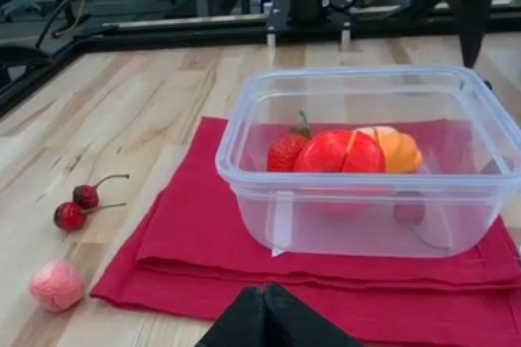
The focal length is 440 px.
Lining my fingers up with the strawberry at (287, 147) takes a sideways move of four centimetres right.
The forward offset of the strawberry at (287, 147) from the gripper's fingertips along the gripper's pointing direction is twenty-five centimetres.
